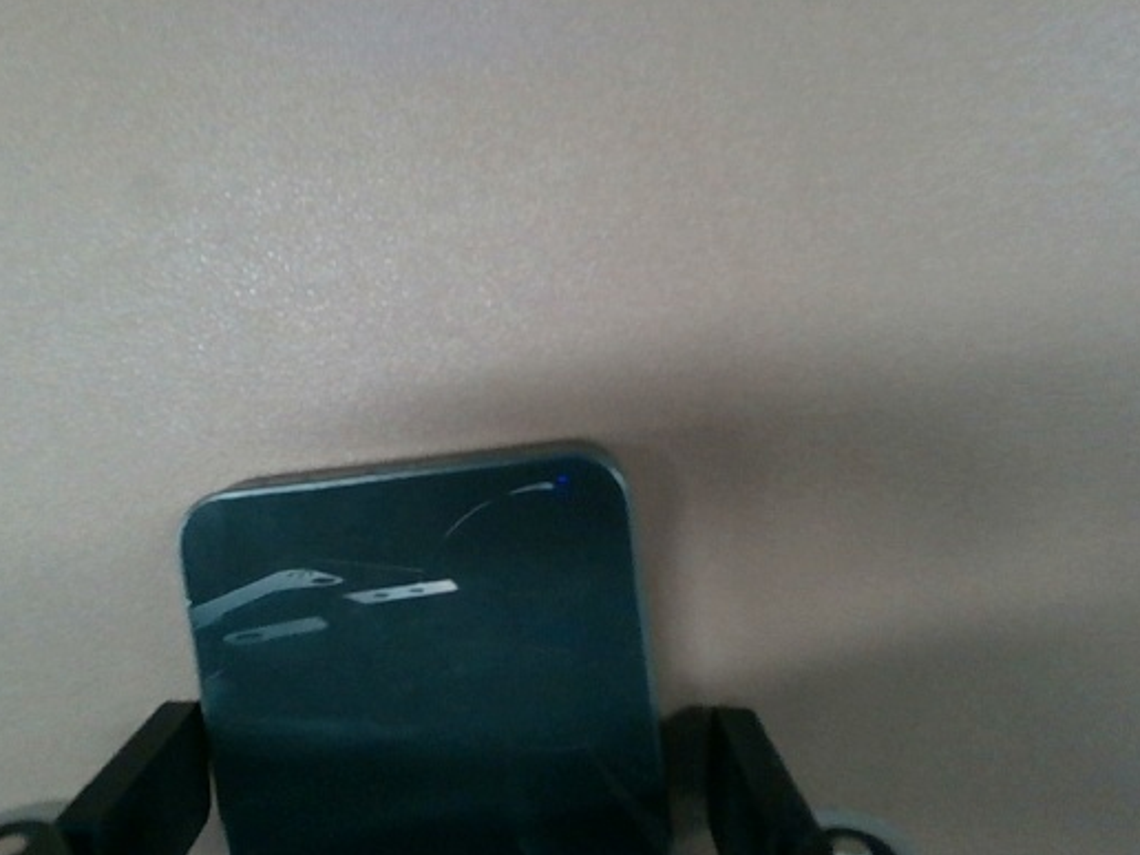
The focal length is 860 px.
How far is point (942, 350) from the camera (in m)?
0.142
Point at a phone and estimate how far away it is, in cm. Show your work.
Position in the image: (431, 716)
Edges: (210, 742), (651, 689)
Apparent size = sqrt((651 - 210)^2 + (742 - 689)^2) = 444 px
Actual size: about 7.2 cm
Distance from the camera = focal length * actual size / apparent size = 860 * 7.2 / 444 = 13.9 cm
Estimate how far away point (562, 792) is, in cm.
13.7
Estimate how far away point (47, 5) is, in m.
0.151
